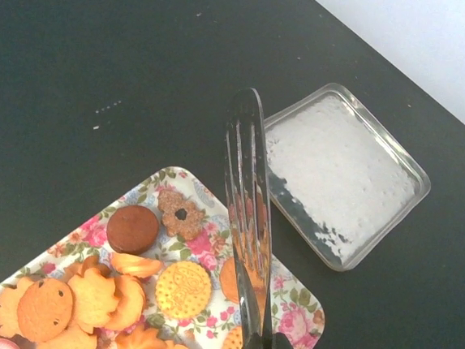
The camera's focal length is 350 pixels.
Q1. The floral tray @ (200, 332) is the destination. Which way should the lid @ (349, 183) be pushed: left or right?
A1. Left.

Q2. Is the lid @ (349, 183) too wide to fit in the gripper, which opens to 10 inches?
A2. No.

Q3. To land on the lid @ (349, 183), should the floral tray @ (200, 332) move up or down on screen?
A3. Up.

